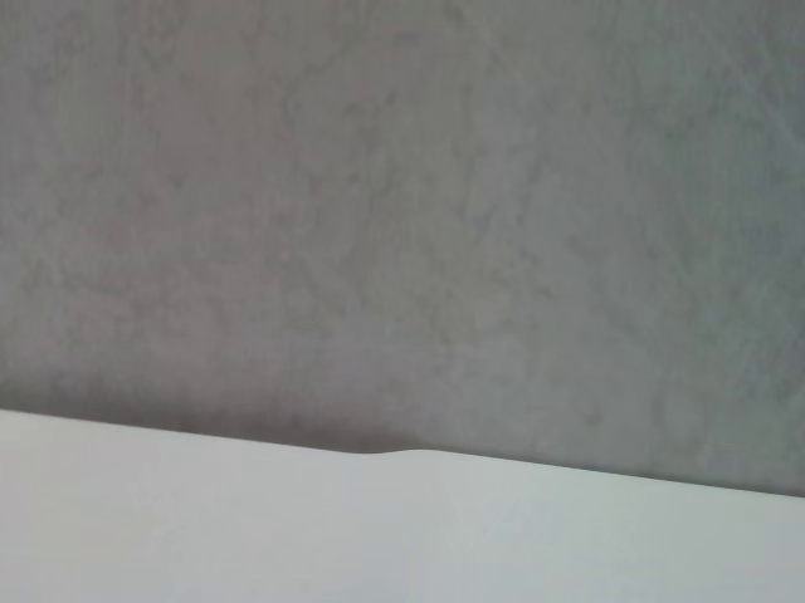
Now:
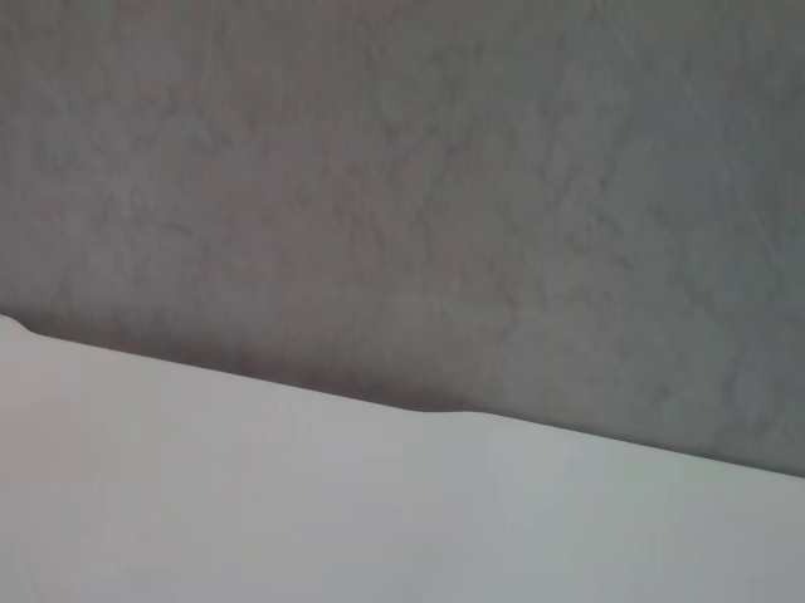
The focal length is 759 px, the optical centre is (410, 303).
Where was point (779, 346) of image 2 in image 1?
[700, 363]
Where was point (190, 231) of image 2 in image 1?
[122, 292]
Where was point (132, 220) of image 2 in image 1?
[63, 284]
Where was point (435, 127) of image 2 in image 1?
[356, 175]
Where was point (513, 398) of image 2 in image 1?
[454, 433]
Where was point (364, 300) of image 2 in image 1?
[300, 348]
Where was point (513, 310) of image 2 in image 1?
[446, 347]
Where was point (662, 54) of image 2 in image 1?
[563, 94]
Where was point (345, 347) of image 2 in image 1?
[285, 395]
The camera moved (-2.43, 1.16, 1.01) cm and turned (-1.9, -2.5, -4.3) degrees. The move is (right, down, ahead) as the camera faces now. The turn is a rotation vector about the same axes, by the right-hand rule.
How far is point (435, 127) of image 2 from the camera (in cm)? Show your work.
In image 1: (356, 175)
Lens distortion: small
With the camera's turn undone = (356, 175) rotated by (1.9, 2.5, 4.3) degrees = (400, 147)
Parallax in x = 400 − 435 = -35 px
Pixels from centre = 400 − 410 = -10 px
Depth = (focal length × move right − pixels from centre × move ahead) / parallax = (759 × (-2.43) − (-10) × 1.01) / (-35) = (-1844.37 − (-10.1)) / (-35) = -1834.27 / (-35) = 52.4 cm
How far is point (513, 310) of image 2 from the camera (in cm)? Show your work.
In image 1: (446, 347)
Lens distortion: small
With the camera's turn undone = (446, 347) rotated by (1.9, 2.5, 4.3) degrees = (477, 326)
Parallax in x = 477 − 513 = -36 px
Pixels from centre = 477 − 410 = 67 px
Depth = (focal length × move right − pixels from centre × move ahead) / parallax = (759 × (-2.43) − 67 × 1.01) / (-36) = (-1844.37 − 67.67) / (-36) = -1912.04 / (-36) = 53.1 cm
